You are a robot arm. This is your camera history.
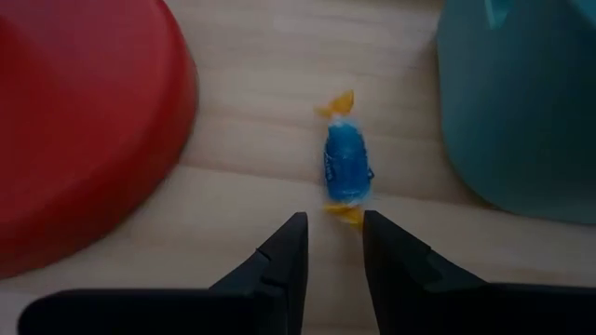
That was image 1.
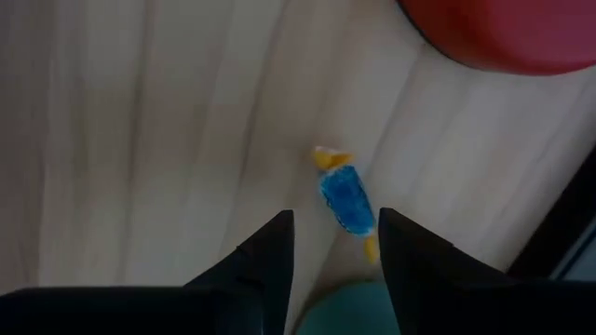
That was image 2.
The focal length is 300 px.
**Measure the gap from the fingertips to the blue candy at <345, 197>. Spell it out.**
Eighteen millimetres.

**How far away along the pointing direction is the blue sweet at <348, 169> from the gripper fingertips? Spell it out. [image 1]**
Eighteen millimetres.

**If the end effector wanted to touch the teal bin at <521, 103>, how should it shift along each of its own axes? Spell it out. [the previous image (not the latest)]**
Right: fifty-three millimetres, up: forty-three millimetres, back: eight millimetres.

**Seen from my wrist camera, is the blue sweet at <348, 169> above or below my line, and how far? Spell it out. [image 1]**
Up: thirteen millimetres.

